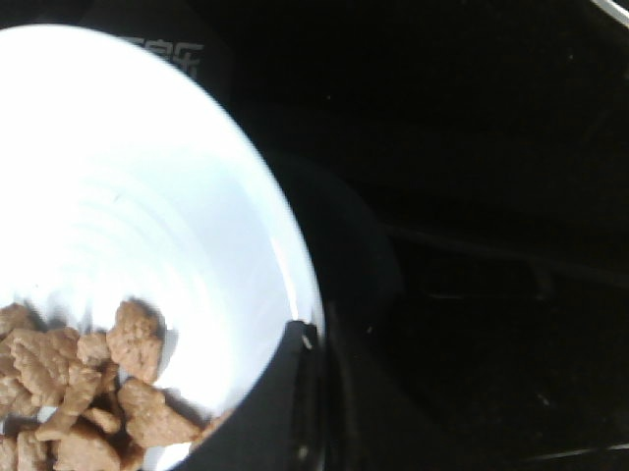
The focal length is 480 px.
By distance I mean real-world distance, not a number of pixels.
<question>So how far is the point at (434, 427) from the point at (433, 131)? A rough figure will do.</question>
<answer>12 cm</answer>
<question>Estimate the extra distance from the camera to the point at (574, 200) compared with the point at (434, 427). A rough figure will do.</question>
<answer>8 cm</answer>
<question>For this image, determine the depth of the point at (124, 182). A rough figure will do.</question>
<answer>14 cm</answer>
<question>Can you tell how far the point at (433, 131) is from the camera? A rough figure will do.</question>
<answer>17 cm</answer>
<question>Which is the closer of the two, the point at (486, 143) or the point at (223, 335)?</question>
<answer>The point at (223, 335)</answer>
<question>Please give distance of the point at (486, 143) from the point at (407, 407). A rough figure will do.</question>
<answer>11 cm</answer>
<question>What's the depth of the point at (407, 407) in this frame? A rough figure will do.</question>
<answer>8 cm</answer>
